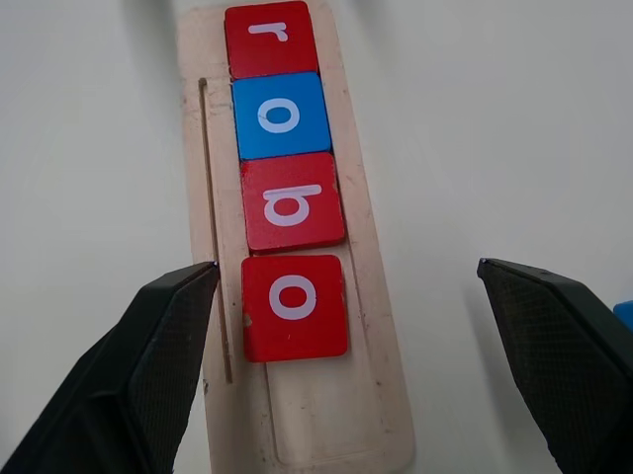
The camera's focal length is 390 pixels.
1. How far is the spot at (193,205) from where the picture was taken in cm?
13.1cm
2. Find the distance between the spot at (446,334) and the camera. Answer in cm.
13.0cm
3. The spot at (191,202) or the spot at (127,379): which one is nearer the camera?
the spot at (127,379)
